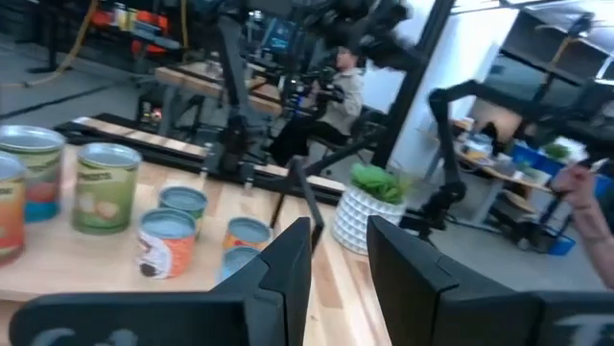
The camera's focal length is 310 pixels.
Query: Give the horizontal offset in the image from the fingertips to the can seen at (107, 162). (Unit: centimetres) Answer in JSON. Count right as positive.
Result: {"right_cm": -24.6}
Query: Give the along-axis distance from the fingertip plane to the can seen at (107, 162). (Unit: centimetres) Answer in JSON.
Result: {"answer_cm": 24.5}
